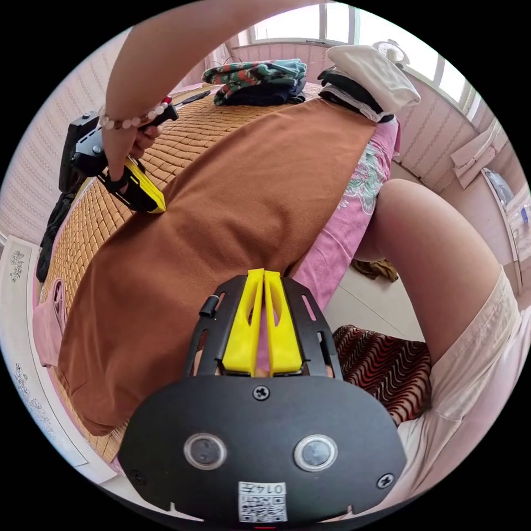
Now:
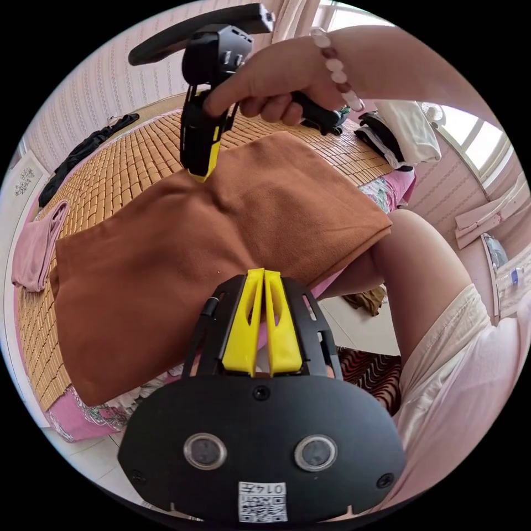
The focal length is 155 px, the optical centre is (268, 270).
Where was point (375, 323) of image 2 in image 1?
[396, 290]
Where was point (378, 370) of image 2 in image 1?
[406, 361]
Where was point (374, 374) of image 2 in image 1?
[403, 367]
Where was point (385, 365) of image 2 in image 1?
[414, 356]
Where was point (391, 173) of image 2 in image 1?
[374, 130]
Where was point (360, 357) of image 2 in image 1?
[388, 345]
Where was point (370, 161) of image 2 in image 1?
[347, 122]
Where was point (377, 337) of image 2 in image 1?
[402, 302]
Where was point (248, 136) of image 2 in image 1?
[202, 144]
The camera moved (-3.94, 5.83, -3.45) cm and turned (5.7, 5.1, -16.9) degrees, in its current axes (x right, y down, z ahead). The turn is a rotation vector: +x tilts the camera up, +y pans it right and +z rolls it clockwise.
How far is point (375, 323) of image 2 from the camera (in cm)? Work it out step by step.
Match in image 1: (396, 290)
Lens distortion: too large to triangulate
Depth ≈ 73.8 cm
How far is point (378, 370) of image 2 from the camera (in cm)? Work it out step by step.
Match in image 1: (406, 361)
Lens distortion: too large to triangulate
Depth ≈ 22.9 cm
